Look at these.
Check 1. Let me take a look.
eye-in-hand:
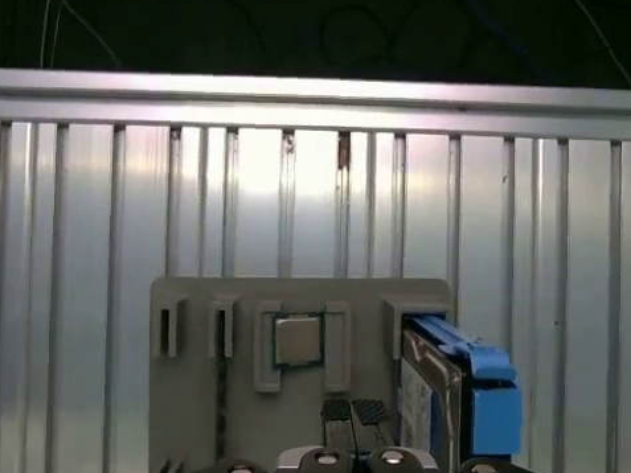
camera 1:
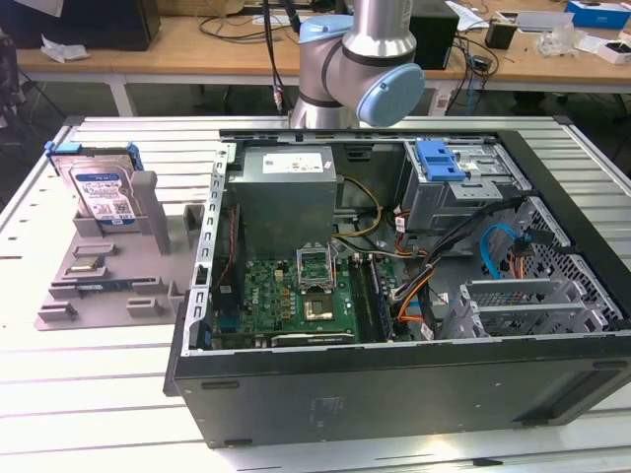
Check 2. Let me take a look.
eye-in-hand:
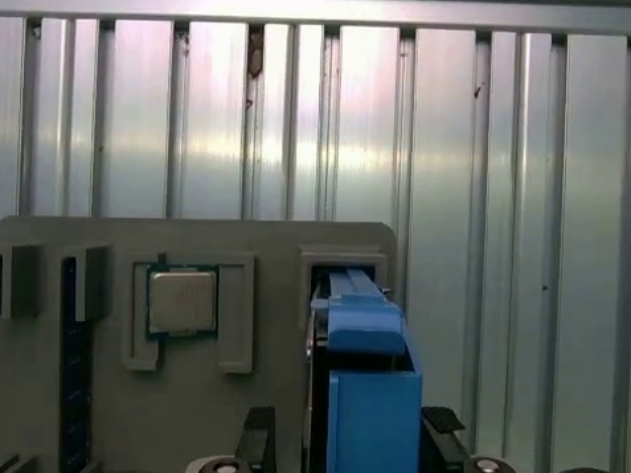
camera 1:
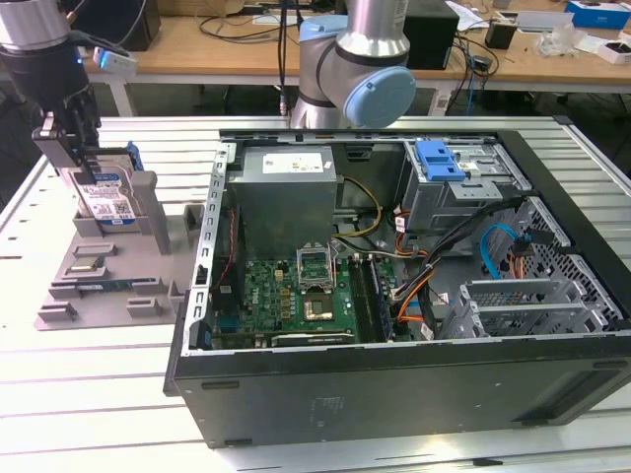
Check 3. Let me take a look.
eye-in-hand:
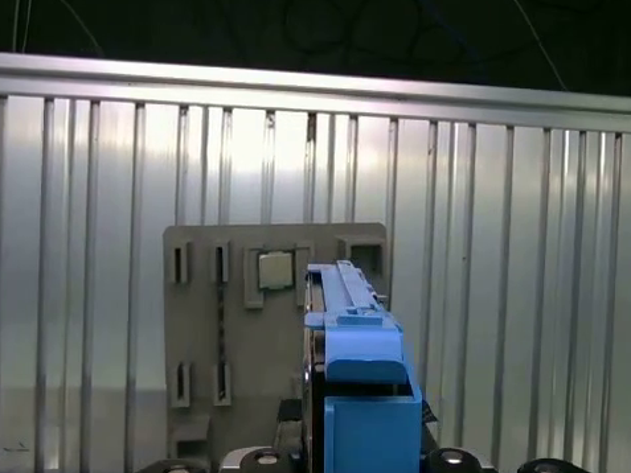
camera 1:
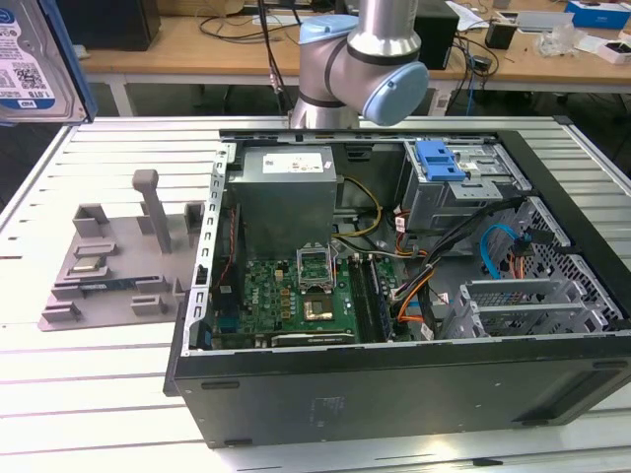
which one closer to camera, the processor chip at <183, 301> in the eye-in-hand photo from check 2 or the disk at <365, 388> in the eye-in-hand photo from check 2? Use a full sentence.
Looking at the processor chip at <183, 301> in the eye-in-hand photo from check 2 and the disk at <365, 388> in the eye-in-hand photo from check 2, the camera sits closer to the disk.

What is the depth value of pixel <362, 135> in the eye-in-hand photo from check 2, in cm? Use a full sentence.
The estimated depth of pixel <362, 135> in the eye-in-hand photo from check 2 from the camera is 27.6 centimeters.

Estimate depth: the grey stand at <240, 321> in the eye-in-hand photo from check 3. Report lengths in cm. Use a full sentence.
Relative to the camera, the grey stand at <240, 321> in the eye-in-hand photo from check 3 sits at a depth of 48.9 centimeters.

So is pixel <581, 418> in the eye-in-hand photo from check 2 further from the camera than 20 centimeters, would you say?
yes

